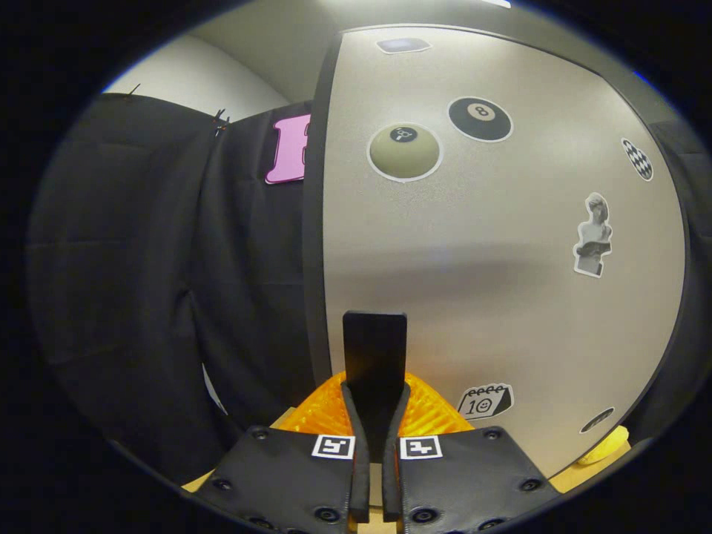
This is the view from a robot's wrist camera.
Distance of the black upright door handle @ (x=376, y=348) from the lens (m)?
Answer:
0.108 m
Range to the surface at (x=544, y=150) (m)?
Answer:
0.114 m
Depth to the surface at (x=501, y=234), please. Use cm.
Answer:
12.9 cm
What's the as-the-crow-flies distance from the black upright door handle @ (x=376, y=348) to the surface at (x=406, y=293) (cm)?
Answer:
5.0 cm
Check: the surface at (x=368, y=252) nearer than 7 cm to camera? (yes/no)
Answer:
No
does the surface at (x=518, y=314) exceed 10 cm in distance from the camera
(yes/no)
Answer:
Yes
